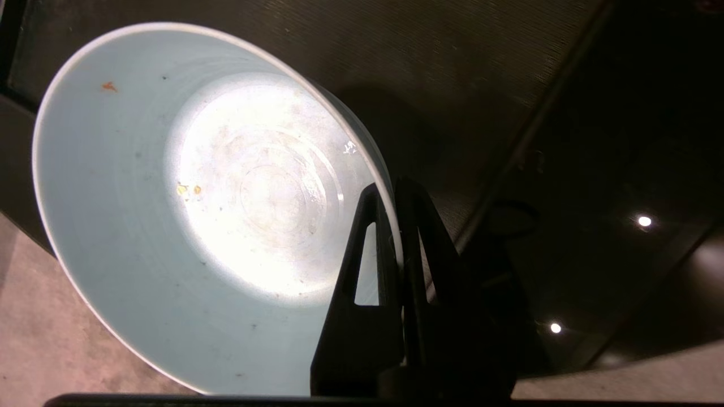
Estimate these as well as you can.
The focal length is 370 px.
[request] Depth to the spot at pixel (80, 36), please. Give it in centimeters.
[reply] 26.7 cm.
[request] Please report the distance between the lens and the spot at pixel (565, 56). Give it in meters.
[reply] 0.199 m.
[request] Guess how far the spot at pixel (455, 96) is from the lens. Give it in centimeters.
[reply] 21.7 cm.
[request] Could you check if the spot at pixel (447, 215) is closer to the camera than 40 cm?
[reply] Yes.
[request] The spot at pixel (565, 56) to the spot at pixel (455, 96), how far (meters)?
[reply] 0.062 m.
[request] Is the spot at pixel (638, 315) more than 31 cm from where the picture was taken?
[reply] No.
